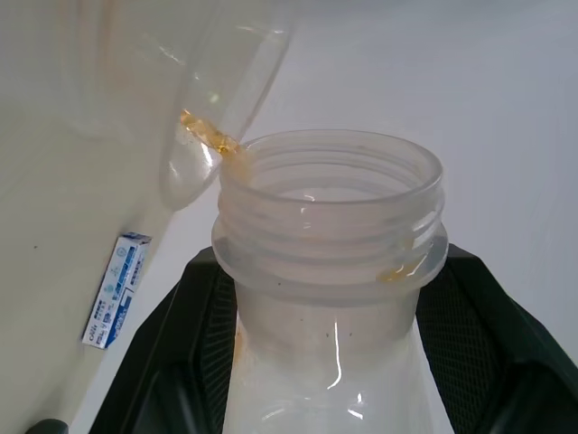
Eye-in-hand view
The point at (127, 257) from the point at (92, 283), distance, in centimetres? 5.4 cm
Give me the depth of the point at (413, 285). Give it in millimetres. 73 mm
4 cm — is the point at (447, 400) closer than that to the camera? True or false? false
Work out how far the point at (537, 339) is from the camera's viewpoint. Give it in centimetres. 6.1 cm
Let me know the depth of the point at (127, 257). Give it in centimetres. 48.5 cm
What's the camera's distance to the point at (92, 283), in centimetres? 45.8 cm
